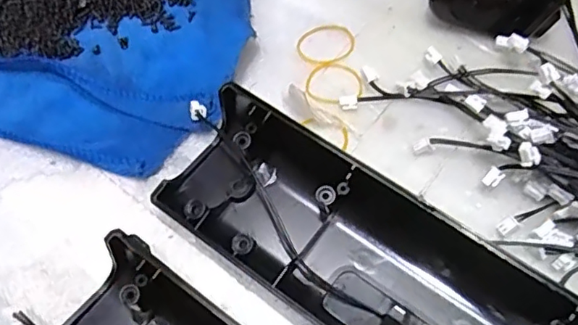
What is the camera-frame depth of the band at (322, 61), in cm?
32.0
